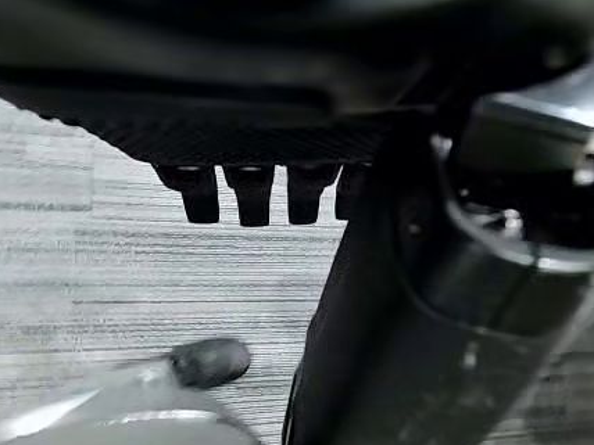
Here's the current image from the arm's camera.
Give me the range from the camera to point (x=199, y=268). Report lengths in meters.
Approx. 0.621 m.
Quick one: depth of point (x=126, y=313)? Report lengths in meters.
Approx. 0.578 m.
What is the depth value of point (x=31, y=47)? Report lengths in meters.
Approx. 0.055 m.
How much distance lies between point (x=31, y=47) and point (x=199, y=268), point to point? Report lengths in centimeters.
Approx. 58.4 cm.
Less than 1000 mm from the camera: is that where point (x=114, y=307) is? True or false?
True.
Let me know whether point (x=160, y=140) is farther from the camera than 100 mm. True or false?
False.
